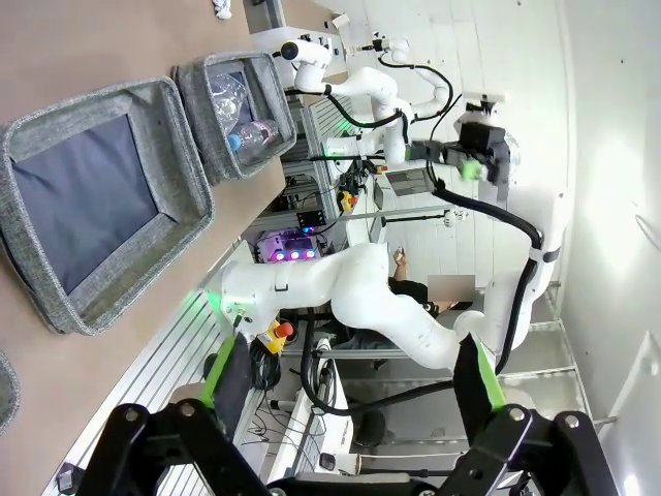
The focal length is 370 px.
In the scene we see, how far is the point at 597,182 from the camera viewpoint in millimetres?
2468

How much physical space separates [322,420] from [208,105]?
103.8 cm

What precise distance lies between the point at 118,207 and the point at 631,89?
2.689 m

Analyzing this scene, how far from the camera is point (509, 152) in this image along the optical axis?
542 millimetres

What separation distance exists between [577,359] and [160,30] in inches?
149.92

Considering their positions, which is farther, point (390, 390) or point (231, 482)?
point (390, 390)

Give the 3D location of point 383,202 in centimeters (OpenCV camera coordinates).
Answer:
(37.4, -39.6, 285.2)

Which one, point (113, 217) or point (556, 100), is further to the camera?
point (556, 100)

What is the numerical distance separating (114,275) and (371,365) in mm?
3001

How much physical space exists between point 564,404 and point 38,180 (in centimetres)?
349.6

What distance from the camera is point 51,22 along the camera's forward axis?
29.3 cm

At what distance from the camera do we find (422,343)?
794mm

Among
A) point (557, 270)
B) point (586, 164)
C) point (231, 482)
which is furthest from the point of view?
point (557, 270)

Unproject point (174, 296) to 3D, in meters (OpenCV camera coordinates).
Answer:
(-0.247, 0.065, 0.539)

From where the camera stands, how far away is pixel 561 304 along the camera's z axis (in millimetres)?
3467

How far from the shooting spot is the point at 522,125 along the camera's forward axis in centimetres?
296.7

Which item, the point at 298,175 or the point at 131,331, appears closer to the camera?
the point at 131,331

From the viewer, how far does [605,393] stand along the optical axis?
7.469 feet

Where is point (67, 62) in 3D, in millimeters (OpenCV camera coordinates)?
(-328, -234, 333)

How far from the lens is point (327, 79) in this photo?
205.0 cm

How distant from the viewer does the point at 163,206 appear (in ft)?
1.677

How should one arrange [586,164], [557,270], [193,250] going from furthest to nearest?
[557,270] → [586,164] → [193,250]

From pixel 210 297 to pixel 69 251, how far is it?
1.662 ft
